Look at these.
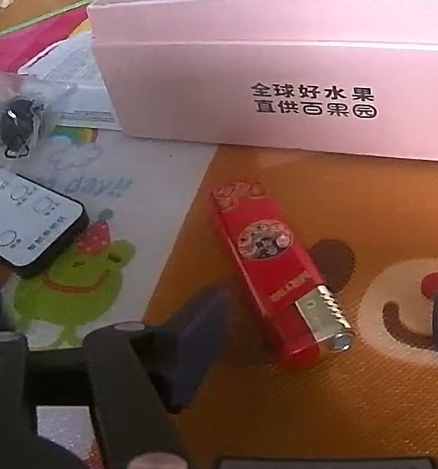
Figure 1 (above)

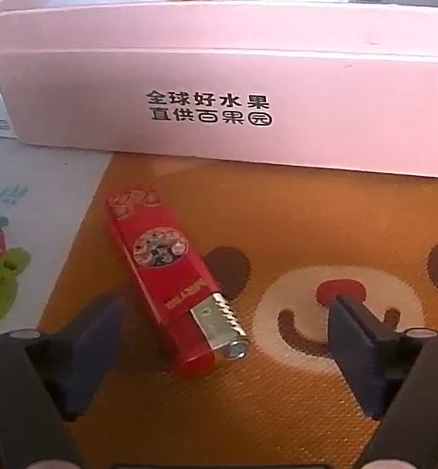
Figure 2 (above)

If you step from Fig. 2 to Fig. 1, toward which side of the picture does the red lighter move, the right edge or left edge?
right edge
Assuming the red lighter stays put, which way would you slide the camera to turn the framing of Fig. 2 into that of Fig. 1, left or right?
left
